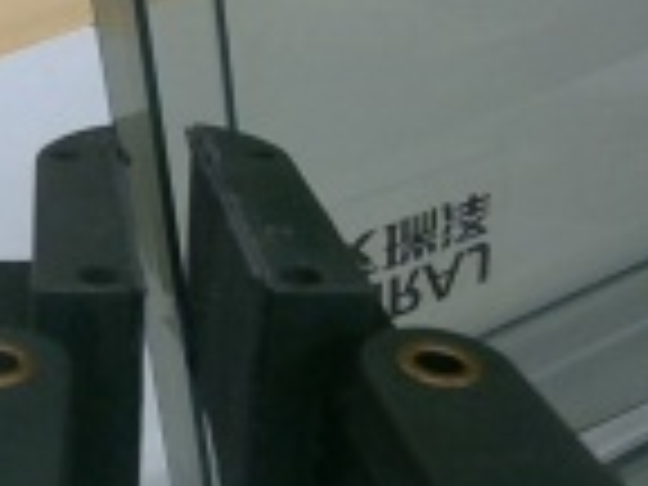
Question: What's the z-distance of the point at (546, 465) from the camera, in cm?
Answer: 6.9 cm.

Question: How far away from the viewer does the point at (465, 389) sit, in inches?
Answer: 2.9 in.

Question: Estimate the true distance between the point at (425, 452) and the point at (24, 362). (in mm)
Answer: 28 mm.

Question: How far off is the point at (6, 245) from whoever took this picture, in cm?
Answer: 19.4 cm.

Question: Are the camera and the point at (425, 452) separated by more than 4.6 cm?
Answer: Yes.

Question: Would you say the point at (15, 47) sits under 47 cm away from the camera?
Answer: Yes.

